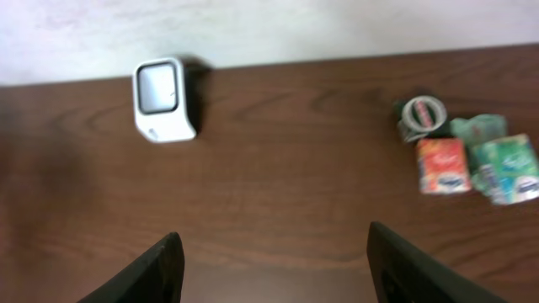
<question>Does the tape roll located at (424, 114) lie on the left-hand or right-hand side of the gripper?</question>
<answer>Right</answer>
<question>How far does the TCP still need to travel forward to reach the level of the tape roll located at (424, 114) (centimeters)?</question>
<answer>About 31.6 centimeters</answer>
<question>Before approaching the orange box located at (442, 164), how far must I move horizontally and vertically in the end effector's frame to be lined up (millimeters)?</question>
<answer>238 millimeters right, 100 millimeters down</answer>
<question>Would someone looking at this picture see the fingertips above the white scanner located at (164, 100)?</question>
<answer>No</answer>
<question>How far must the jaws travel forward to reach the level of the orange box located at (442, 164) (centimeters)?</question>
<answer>About 25.9 centimeters</answer>
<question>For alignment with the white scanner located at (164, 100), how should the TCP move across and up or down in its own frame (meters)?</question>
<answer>0.167 meters left, 0.038 meters down</answer>
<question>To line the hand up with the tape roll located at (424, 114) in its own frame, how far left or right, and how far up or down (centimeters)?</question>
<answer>23.0 centimeters right, 4.6 centimeters down</answer>
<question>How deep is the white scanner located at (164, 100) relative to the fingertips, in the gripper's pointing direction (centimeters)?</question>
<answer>About 35.9 centimeters</answer>
